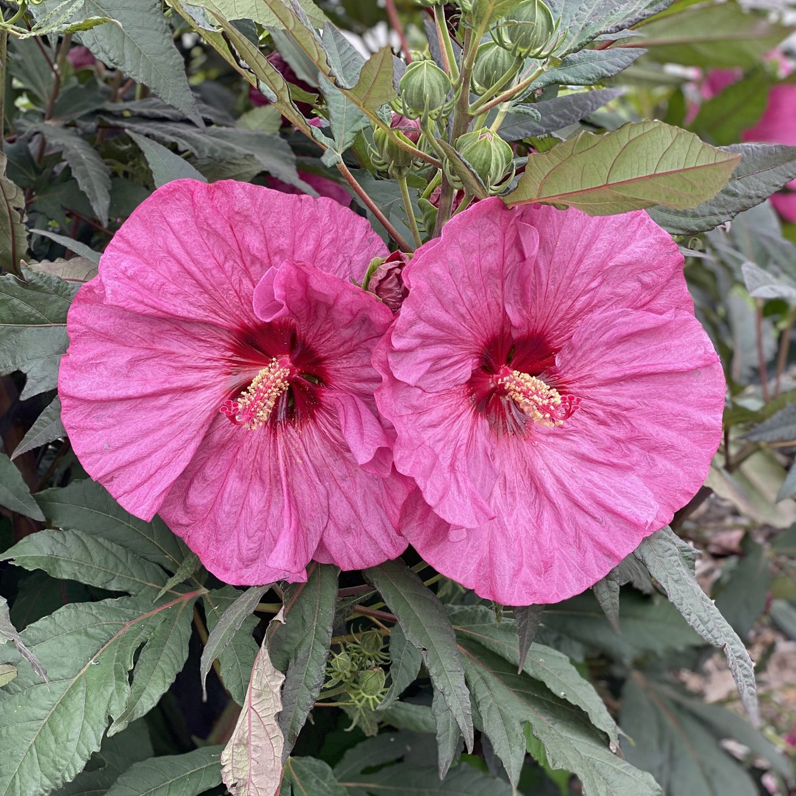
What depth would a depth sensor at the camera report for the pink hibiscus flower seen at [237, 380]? 59.5cm or so.
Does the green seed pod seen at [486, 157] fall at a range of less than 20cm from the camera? nope
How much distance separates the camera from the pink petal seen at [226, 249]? Around 56.2cm.
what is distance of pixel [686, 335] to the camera Roughly 57.9cm from the viewpoint.
